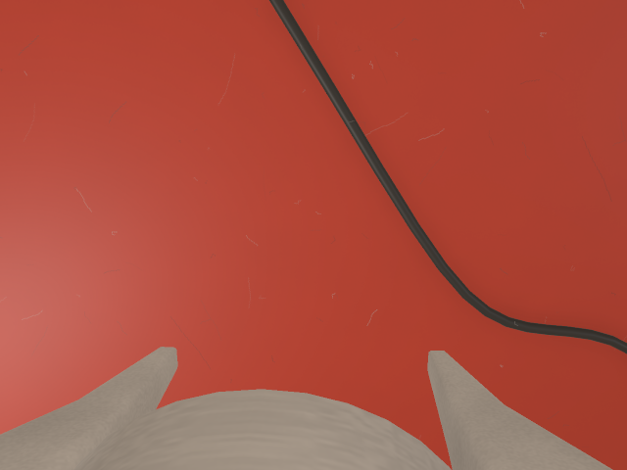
What distance separates point x=491, y=247 from the camera? -> 24.2 centimetres
I'd like the distance from the camera to point x=377, y=161. -> 22.9 centimetres
Compute the depth of point x=23, y=299 in camera coordinates. -> 26.2 centimetres
Point x=193, y=78 is how far from point x=481, y=79? -> 12.4 centimetres
